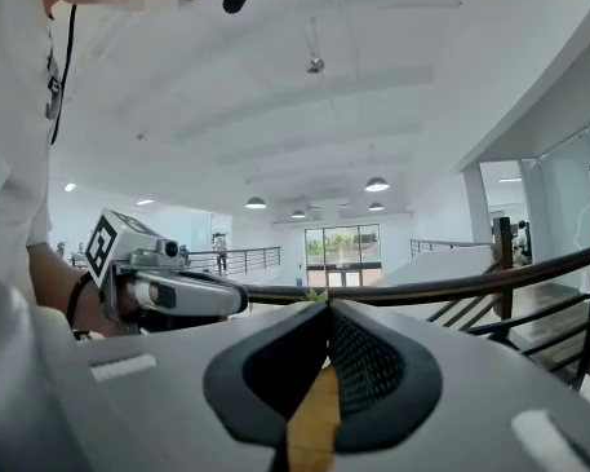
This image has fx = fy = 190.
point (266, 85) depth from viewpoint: 2.65 m
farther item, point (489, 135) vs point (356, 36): point (356, 36)
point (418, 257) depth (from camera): 1.92 m
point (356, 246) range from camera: 6.65 m
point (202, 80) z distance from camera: 2.45 m
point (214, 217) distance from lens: 6.83 m
